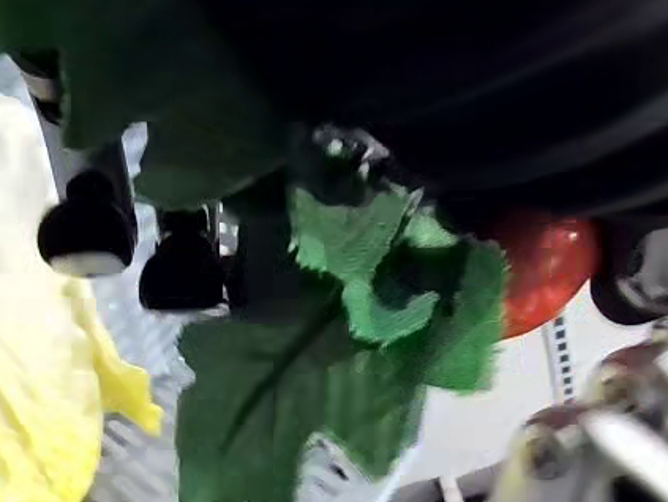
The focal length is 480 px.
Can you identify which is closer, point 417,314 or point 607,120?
point 607,120

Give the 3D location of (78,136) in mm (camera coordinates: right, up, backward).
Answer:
(-43, 19, -80)

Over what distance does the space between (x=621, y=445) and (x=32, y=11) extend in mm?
118

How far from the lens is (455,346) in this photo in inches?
3.34

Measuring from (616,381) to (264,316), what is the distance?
0.073m

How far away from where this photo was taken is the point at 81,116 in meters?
0.076

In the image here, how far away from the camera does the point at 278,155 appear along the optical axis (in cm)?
7.9

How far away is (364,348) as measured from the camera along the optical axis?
9.0 cm

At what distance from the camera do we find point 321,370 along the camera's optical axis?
0.092 metres

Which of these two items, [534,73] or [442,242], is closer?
[534,73]

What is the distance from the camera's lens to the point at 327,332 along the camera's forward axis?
0.306ft

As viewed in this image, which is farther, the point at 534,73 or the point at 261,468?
the point at 261,468

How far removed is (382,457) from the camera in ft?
0.277

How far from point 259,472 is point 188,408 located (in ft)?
0.074

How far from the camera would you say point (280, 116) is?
0.074 m

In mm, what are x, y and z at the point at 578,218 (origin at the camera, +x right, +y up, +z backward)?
(40, 5, -85)

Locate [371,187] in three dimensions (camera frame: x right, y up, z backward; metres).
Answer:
(0.006, 0.011, -0.089)

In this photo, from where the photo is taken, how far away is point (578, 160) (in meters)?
0.070

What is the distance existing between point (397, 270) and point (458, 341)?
1.7 centimetres

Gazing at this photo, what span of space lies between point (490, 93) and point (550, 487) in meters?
0.073

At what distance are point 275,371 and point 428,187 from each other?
47 mm
